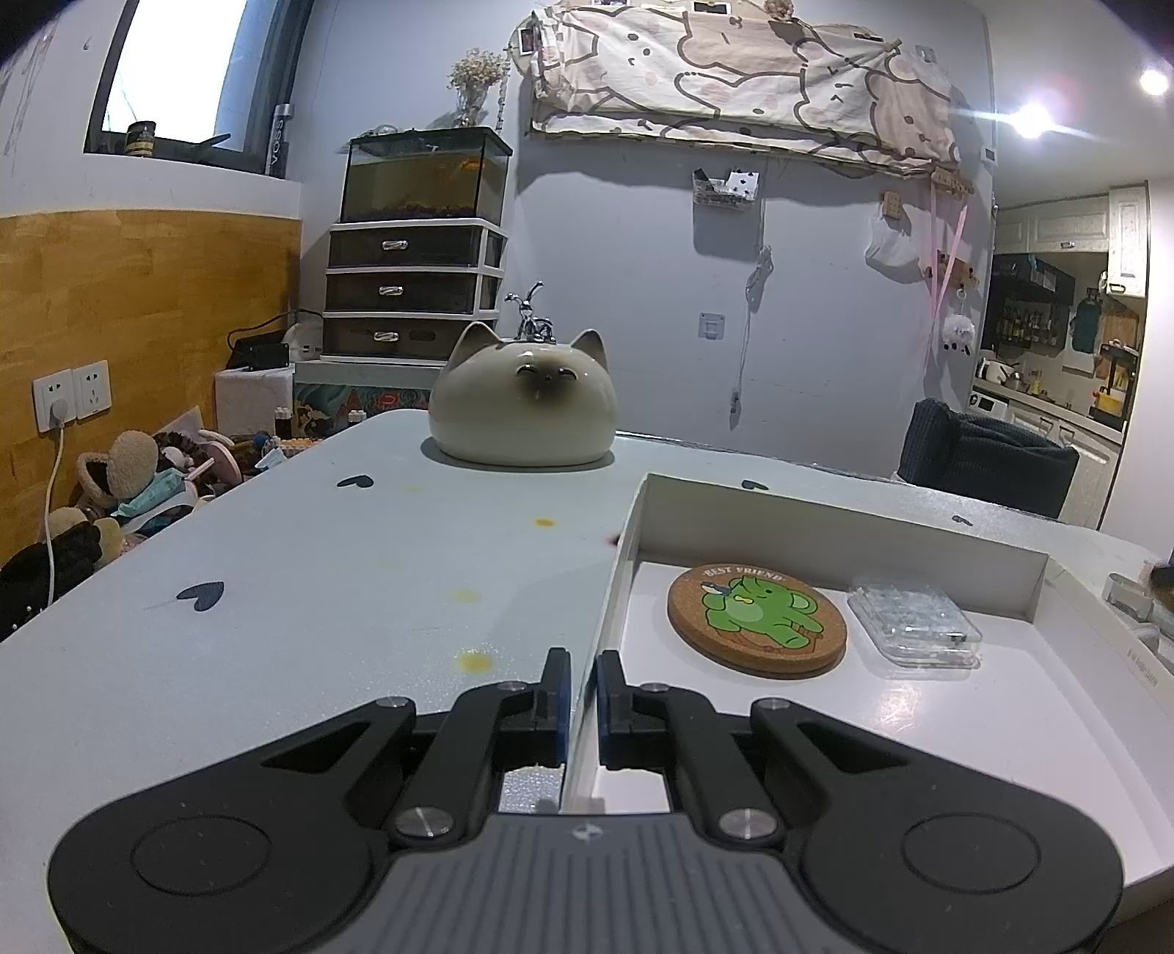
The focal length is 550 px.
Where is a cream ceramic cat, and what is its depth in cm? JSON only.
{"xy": [523, 401], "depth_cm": 45.3}
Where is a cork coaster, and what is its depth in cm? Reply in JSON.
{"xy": [756, 621], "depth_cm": 26.7}
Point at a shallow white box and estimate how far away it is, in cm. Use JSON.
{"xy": [844, 529], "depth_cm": 32.4}
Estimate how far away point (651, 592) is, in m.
0.30
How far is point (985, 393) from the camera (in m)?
2.34
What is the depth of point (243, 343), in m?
0.96
